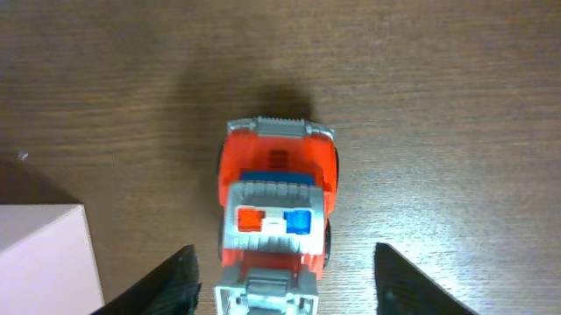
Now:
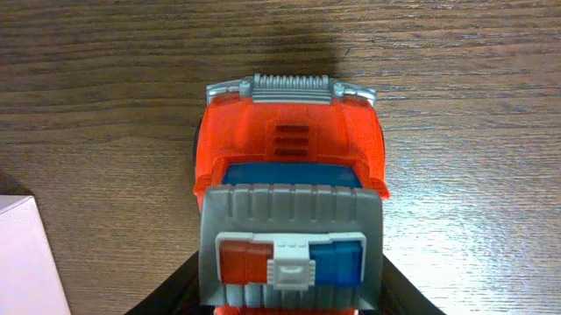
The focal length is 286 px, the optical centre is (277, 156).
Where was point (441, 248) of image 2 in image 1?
[384, 233]
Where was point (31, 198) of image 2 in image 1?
[82, 206]
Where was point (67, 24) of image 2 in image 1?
[117, 83]
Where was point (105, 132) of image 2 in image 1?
[140, 156]
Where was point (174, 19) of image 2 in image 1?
[192, 79]
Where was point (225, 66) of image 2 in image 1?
[227, 109]
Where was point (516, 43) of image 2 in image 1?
[416, 91]
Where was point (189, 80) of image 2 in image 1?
[202, 119]
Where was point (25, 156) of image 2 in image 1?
[79, 175]
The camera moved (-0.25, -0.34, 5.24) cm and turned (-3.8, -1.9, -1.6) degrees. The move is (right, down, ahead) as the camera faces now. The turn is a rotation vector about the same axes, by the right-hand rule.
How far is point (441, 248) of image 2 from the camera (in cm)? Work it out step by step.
Same point in image 1: (384, 233)
Lens distortion: small
Corrected for the turn = (384, 233) rotated by (3.8, 1.9, 1.6) degrees = (391, 217)
Parallax in x = 391 - 441 = -50 px
Pixels from centre = 391 - 277 = 114 px
Depth = (focal length * move right - pixels from centre * move ahead) / parallax = (286 * (-0.25) - 114 * 5.24) / (-50) = (-71.5 - 597.36) / (-50) = -668.86 / (-50) = 13.4 cm
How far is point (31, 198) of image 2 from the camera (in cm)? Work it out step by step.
Same point in image 1: (82, 206)
Lens distortion: small
Corrected for the turn = (82, 206) rotated by (3.8, 1.9, 1.6) degrees = (96, 181)
Parallax in x = 96 - 31 = 65 px
Pixels from centre = 96 - 277 = -181 px
Depth = (focal length * move right - pixels from centre * move ahead) / parallax = (286 * (-0.25) - (-181) * 5.24) / 65 = (-71.5 - (-948.44)) / 65 = 876.94 / 65 = 13.5 cm
